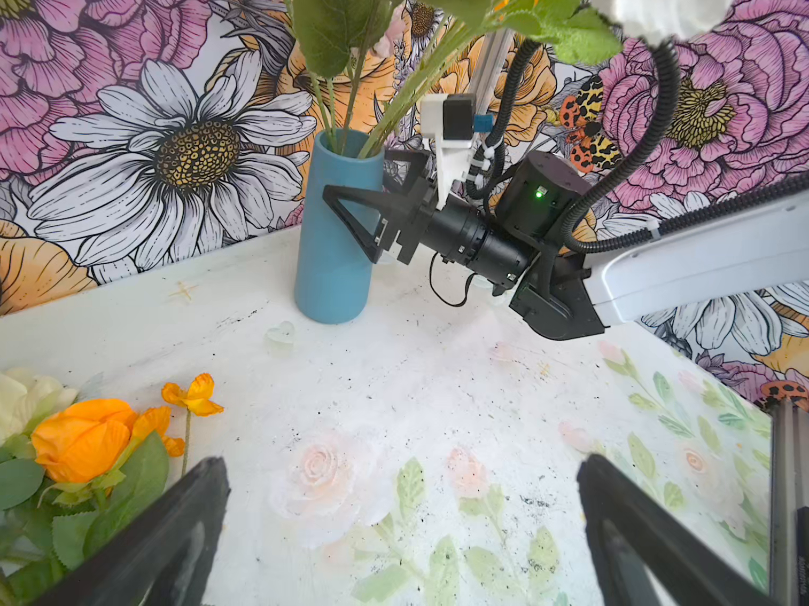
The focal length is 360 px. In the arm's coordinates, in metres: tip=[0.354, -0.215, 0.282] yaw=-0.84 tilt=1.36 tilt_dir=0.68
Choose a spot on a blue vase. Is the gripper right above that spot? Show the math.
Blue vase: at (332, 242)
Spot straight below the gripper: below the picture
Gap right in the picture ≈ -0.044 m
Gap up in the picture ≈ 0.287 m
Picture right, in the arm's axes = (cos(yaw), sin(yaw)) = (cos(-0.84), sin(-0.84)) = (0.667, -0.745)
Picture up, in the arm's axes = (-sin(yaw), cos(yaw)) = (0.745, 0.667)
Move = gap right · picture right + gap up · picture up = -0.044 · (0.667, -0.745) + 0.287 · (0.745, 0.667) = (0.184, 0.224) m
New position = tip + move = (0.354, -0.215) + (0.184, 0.224) = (0.538, 0.009) m
Length of the move = √(0.184² + 0.224²) = 0.290 m
Lined up (within 0.02 m)? 0.290 ≥ 0.02, so no
